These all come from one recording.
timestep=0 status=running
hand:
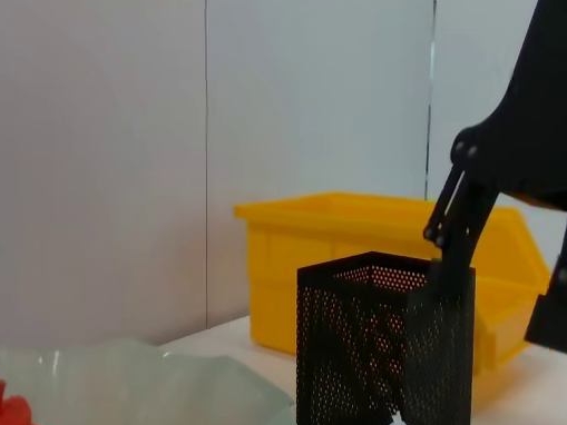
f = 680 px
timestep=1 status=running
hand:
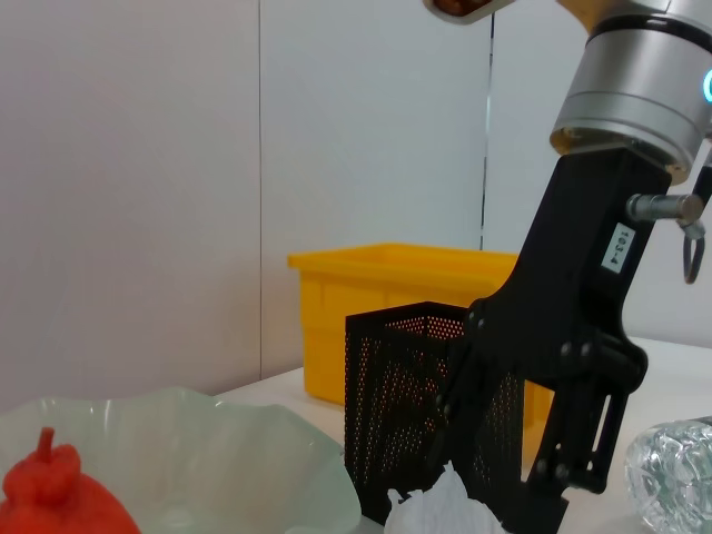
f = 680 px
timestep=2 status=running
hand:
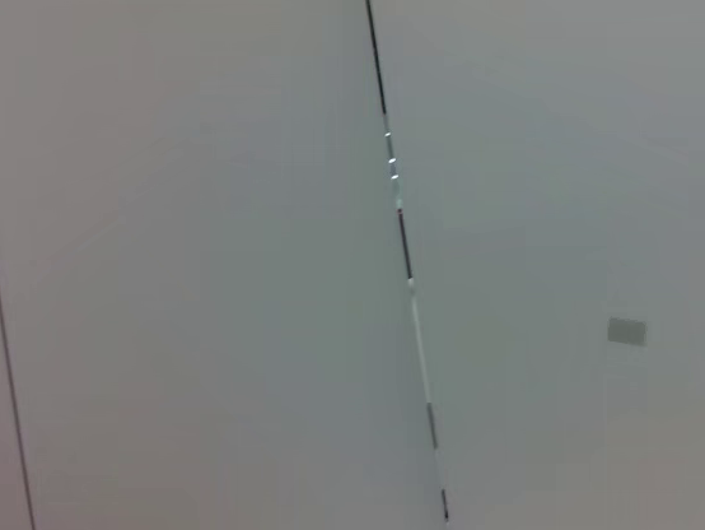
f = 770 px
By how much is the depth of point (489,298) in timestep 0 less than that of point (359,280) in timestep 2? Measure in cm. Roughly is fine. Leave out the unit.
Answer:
14
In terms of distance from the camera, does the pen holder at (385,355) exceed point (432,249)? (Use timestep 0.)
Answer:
no
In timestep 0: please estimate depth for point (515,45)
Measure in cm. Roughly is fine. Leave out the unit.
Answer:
81
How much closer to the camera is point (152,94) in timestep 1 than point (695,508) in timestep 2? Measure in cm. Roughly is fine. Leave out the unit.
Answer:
10
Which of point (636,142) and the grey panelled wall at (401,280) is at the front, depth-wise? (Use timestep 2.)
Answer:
point (636,142)
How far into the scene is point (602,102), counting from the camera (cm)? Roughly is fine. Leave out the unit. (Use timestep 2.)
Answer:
62
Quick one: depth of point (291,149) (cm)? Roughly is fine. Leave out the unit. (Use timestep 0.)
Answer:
69
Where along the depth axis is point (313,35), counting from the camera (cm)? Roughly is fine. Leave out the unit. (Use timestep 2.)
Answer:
67
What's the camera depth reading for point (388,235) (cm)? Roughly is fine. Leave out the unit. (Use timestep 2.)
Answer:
71
